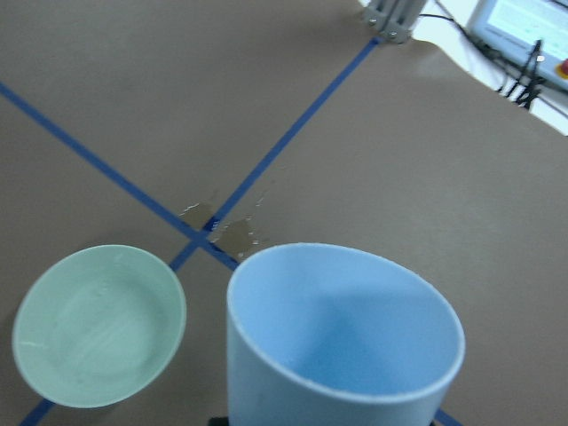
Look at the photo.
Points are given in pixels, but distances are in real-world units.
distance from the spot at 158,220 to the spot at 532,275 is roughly 0.409 m
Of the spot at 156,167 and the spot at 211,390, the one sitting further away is the spot at 156,167.
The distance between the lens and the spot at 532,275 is 0.454 m.
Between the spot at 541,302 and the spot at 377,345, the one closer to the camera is the spot at 377,345.
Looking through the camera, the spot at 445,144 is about 0.522 m away.
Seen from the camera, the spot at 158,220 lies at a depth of 0.409 m.
